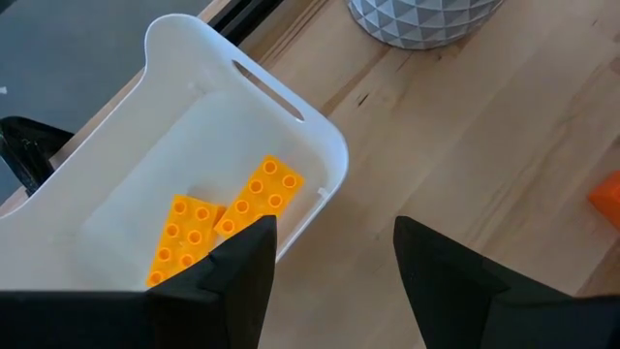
the white tray at pixel (x=195, y=127) left-right offset from the fingertips: left by 0.101 m
jaw tips to the white tray at pixel (x=195, y=127) forward along the tool axis: 0.145 m
